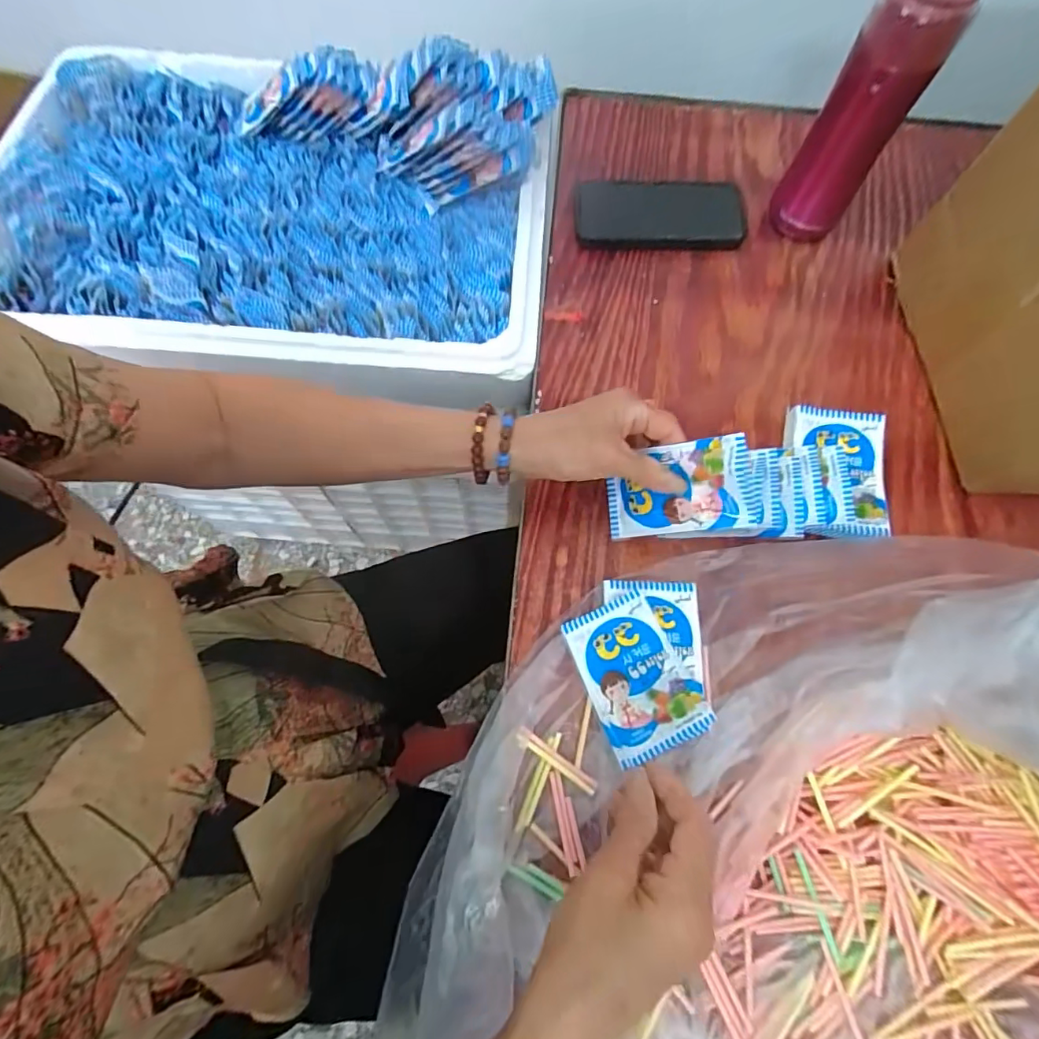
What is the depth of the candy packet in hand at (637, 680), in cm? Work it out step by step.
Endpoints: (612, 599), (677, 748)
True size ~ 11.5 cm
Size in pixels = sqrt((677 - 612)**2 + (748 - 599)**2) = 163 px
Focal length ~ 510 px
Distance = focal length * true size / size in pixels = 510 * 11.5 / 163 = 36.0 cm
